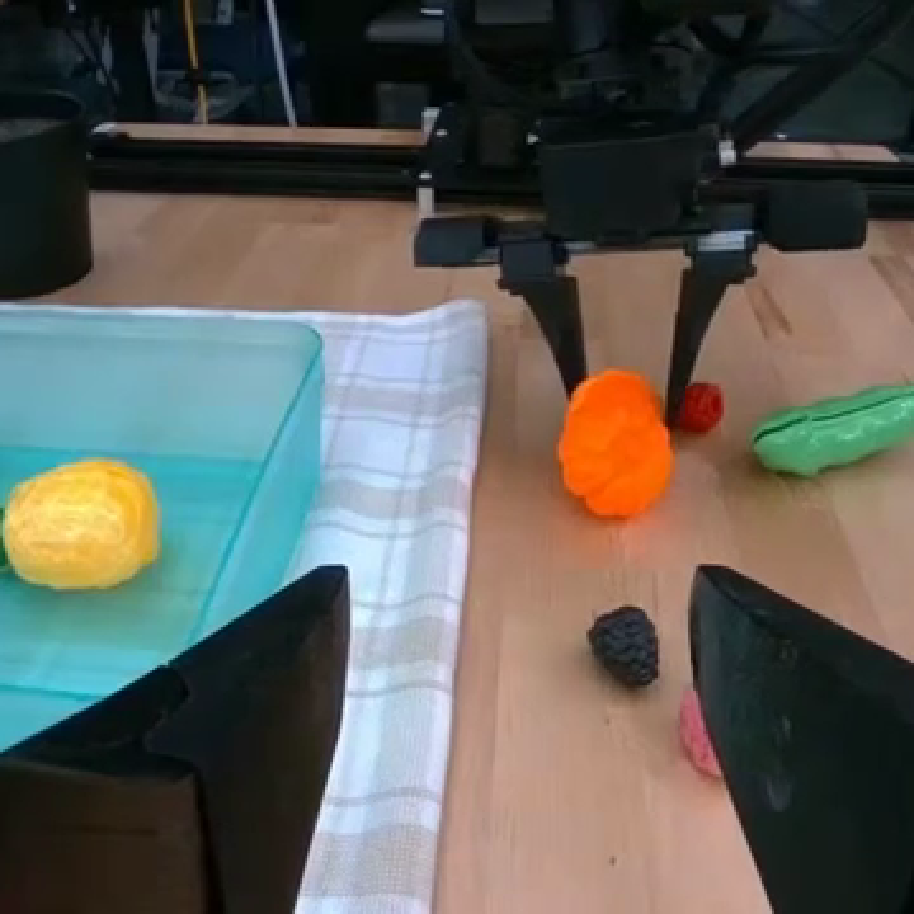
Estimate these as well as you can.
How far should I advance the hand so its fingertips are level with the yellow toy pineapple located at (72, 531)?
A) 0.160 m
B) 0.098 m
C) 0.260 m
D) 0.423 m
A

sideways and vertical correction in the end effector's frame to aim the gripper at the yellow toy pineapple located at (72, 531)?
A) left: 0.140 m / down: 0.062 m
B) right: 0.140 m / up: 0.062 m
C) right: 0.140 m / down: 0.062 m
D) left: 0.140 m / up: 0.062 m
A

